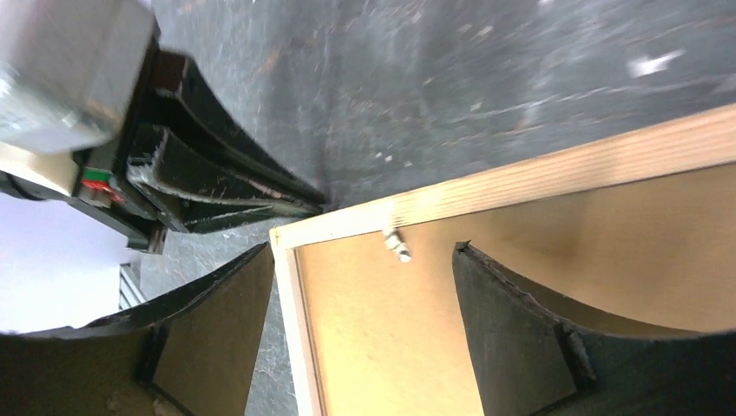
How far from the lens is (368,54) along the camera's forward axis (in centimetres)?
21.2

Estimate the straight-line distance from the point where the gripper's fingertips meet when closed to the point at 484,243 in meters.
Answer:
0.06

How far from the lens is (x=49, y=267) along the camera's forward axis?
1.726ft

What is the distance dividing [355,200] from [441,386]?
11.1cm

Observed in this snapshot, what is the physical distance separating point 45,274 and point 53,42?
600mm

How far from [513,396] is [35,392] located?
90mm

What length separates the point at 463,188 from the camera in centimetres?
15.7

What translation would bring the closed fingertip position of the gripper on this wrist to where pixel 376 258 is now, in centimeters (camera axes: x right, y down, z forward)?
(0.7, 1.0, 5.5)

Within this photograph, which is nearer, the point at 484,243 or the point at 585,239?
the point at 585,239

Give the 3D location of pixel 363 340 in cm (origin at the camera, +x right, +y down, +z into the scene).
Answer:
(-0.2, 7.6, 21.6)

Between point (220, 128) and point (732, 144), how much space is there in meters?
0.18

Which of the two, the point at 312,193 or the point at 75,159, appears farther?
the point at 312,193

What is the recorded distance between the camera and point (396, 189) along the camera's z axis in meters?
0.20

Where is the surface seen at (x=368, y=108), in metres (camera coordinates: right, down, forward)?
(0.001, -0.058, 0.214)

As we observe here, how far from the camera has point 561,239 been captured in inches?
5.71

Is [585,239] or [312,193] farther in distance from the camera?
[312,193]

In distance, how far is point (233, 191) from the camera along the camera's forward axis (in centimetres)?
18.1

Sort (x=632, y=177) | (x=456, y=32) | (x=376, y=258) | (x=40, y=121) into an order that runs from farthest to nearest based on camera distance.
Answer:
(x=376, y=258), (x=456, y=32), (x=632, y=177), (x=40, y=121)

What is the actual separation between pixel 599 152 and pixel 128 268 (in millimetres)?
652

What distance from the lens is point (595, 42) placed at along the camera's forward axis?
0.449 ft

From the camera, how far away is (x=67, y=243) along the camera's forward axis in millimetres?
531

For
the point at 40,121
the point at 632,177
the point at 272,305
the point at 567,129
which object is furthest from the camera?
the point at 272,305

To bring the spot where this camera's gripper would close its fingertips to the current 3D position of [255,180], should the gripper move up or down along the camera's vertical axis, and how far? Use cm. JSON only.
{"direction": "up", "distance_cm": 3.2}

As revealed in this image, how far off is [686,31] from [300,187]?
0.18 metres

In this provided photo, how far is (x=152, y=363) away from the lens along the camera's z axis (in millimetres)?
65

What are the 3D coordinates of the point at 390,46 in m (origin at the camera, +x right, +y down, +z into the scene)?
(0.013, -0.088, 0.201)

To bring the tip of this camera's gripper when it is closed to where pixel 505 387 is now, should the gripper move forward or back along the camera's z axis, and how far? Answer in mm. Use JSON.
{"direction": "back", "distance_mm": 56}
